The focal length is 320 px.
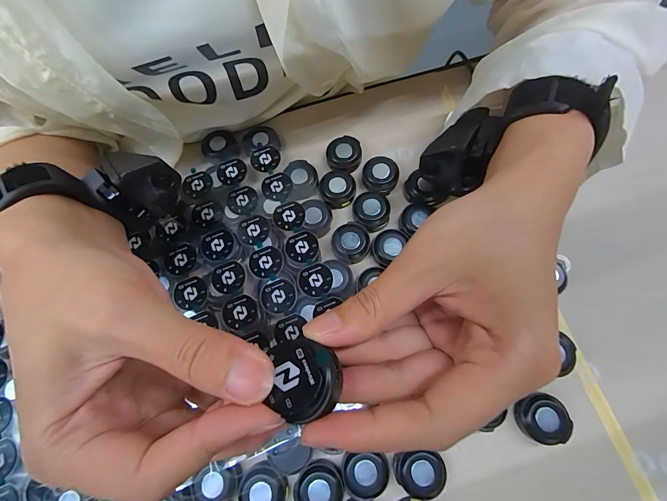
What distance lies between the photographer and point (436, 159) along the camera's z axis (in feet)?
0.671

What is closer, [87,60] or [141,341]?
[141,341]

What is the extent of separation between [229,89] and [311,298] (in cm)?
16.4

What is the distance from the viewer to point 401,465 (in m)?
0.199

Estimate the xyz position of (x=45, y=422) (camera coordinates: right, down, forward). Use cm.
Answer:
(-9.6, 5.8, 10.6)

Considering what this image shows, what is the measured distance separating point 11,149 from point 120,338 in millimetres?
189

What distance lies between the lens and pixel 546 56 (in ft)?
0.573

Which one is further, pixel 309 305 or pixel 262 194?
pixel 262 194

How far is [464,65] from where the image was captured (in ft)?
0.956

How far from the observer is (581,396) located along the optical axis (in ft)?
0.704

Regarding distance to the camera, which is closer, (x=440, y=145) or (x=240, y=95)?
(x=440, y=145)

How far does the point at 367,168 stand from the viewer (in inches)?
10.06

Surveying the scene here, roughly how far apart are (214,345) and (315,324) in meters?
0.038

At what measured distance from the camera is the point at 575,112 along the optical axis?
0.159 metres

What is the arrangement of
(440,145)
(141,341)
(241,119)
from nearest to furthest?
(141,341)
(440,145)
(241,119)

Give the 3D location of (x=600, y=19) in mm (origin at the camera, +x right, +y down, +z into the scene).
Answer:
(149, -129, 178)

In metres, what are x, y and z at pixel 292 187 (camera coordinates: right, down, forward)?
(-0.033, -0.050, 0.253)

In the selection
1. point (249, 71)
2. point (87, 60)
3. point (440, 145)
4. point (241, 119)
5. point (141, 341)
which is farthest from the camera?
point (241, 119)

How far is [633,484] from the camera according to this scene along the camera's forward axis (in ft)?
0.642

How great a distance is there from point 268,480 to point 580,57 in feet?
0.986

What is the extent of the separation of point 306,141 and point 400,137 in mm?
81

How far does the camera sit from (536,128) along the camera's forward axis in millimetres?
157

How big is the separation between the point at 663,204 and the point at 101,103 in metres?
0.621
